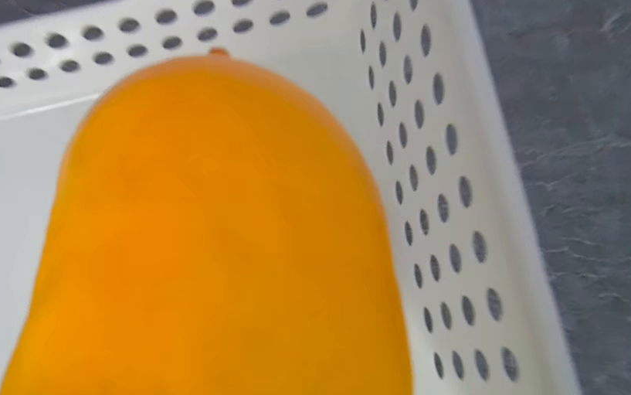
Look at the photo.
The spot at (463, 178) is at a depth of six inches.
Of the spot at (527, 72) and the spot at (423, 68), nearest the camera position is the spot at (423, 68).
Comparing the spot at (149, 161) with the spot at (14, 212), the nearer to the camera is the spot at (149, 161).
The actual distance between the spot at (149, 161) and the spot at (453, 110) is close to four inches.
The real-world distance between the spot at (463, 178) and the spot at (14, 212) is approximately seven inches.
Going straight from the spot at (527, 72) to the spot at (423, 68) covers three inches.
The camera is separated from the spot at (481, 182) by six inches.
The distance between the lens and the spot at (453, 110) is six inches.
